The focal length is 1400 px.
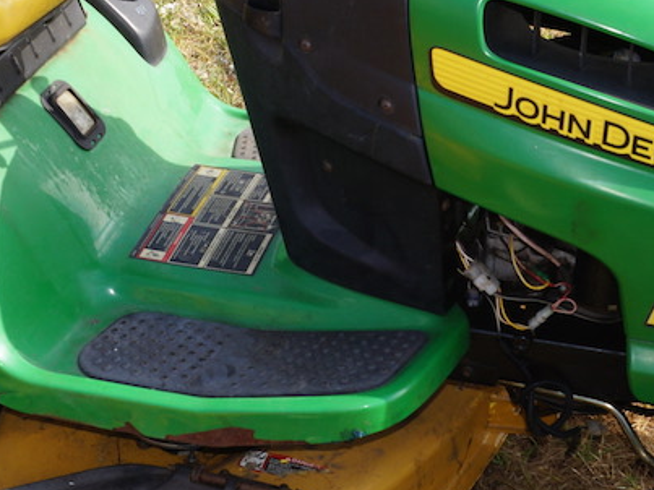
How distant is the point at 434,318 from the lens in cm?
258

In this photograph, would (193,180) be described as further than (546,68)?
Yes

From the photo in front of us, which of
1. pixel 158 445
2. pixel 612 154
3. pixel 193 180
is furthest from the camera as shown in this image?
pixel 193 180

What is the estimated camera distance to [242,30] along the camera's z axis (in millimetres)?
2472

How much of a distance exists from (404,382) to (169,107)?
1118 millimetres

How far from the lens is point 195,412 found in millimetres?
2495

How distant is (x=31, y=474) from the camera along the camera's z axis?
2805 millimetres

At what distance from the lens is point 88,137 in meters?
2.95

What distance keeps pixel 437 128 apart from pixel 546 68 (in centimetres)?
20

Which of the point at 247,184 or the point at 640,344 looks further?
the point at 247,184

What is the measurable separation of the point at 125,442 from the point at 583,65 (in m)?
1.19

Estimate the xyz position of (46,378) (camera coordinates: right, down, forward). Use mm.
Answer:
(-518, 247, 2563)

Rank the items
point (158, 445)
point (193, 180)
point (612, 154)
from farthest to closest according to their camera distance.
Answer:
point (193, 180) > point (158, 445) > point (612, 154)

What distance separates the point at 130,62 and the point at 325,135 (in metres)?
0.90

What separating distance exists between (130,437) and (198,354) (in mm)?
227

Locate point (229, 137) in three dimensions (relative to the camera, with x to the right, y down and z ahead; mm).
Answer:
(-232, -257, 3326)

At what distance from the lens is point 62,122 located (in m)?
2.93

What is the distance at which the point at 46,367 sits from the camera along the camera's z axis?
8.57ft

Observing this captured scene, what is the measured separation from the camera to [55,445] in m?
2.80

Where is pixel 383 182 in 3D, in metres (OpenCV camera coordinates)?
(0.10, -0.11, 2.47)

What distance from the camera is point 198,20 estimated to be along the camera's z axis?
471 centimetres

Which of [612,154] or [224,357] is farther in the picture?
[224,357]

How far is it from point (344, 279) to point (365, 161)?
0.93 ft
